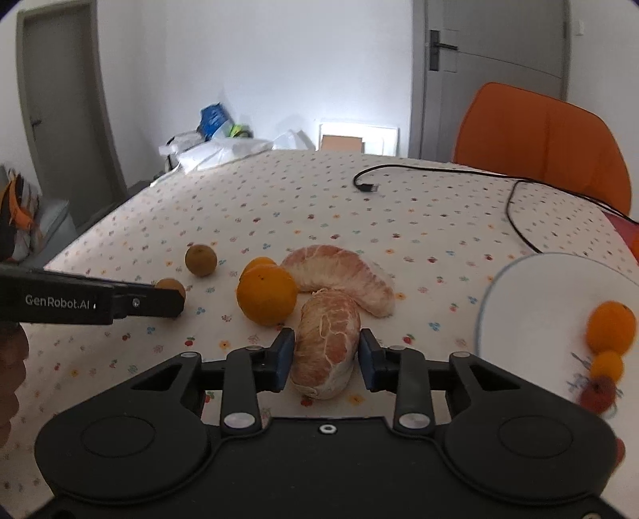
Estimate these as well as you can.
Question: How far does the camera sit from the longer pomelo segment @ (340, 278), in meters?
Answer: 0.203 meters.

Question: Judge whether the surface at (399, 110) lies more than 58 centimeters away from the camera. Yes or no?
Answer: Yes.

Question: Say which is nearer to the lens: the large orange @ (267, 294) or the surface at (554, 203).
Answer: The large orange @ (267, 294).

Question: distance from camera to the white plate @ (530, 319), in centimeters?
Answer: 15.7 centimeters.

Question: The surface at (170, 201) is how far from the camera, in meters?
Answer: 0.358 meters.

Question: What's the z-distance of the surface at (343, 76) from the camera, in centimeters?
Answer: 142.0 centimeters.

